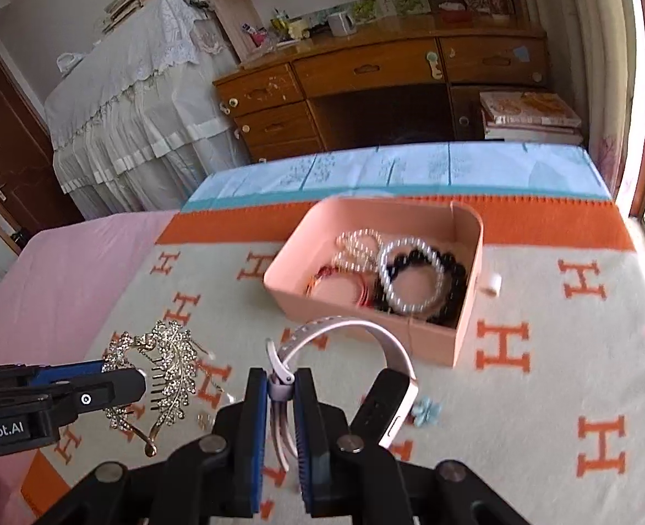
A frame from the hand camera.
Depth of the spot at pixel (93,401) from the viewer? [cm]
About 12.0cm from the camera.
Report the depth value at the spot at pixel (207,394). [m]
Its depth is about 0.282m.
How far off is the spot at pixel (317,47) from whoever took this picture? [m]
I'd say 0.970m.
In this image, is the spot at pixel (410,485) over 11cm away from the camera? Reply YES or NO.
NO
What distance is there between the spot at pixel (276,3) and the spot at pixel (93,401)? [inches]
Around 67.1in.
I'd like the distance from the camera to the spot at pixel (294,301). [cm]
Close to 28.2cm.
